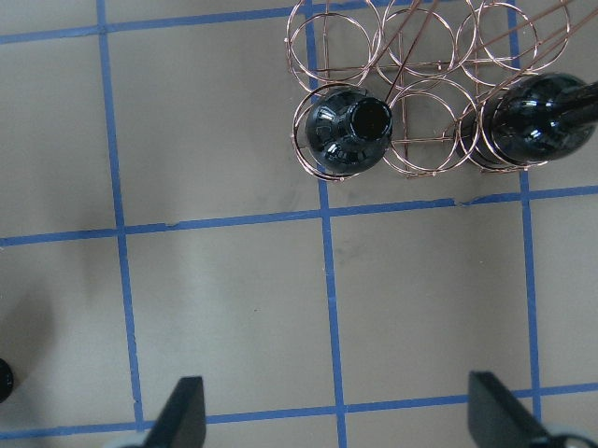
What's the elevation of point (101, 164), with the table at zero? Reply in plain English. Point (101, 164) is 0.0 centimetres above the table.
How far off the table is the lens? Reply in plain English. The camera is 51.8 centimetres above the table.
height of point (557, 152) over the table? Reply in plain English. Relative to the table, the height of point (557, 152) is 16.4 centimetres.
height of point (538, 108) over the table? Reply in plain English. Relative to the table, the height of point (538, 108) is 17.0 centimetres.
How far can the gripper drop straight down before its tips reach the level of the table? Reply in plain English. The fingertips are 36.1 centimetres off the table.
